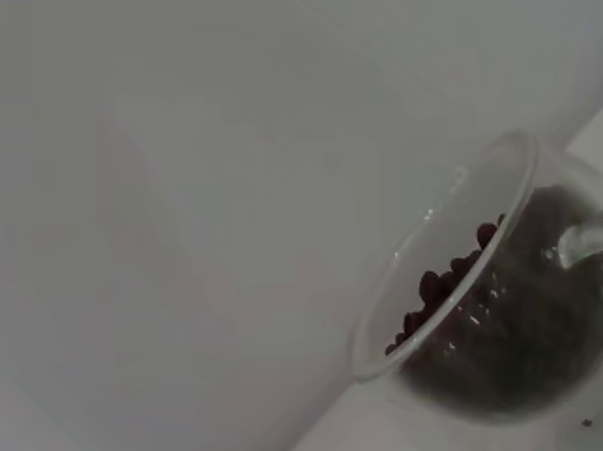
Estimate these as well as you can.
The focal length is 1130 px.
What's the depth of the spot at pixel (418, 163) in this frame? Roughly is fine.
55 cm.

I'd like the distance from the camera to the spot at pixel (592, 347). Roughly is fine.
30 cm.

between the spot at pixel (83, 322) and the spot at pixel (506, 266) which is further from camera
The spot at pixel (83, 322).

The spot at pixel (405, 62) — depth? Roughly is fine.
53 cm.

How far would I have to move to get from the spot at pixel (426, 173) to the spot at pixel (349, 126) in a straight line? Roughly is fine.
4 cm.

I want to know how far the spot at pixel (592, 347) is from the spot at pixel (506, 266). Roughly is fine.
4 cm.

